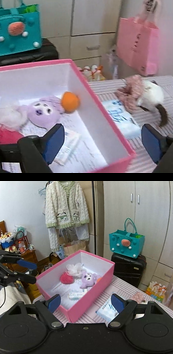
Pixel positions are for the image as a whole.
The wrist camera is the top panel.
The camera is separated from the teal felt bag located at (12,33) by 791mm.
In this image, the depth of the pink dress located at (134,89) is roughly 464mm.
Depth-wise, of the pink box located at (102,108) and the orange ball located at (70,101), the nearer is the pink box.
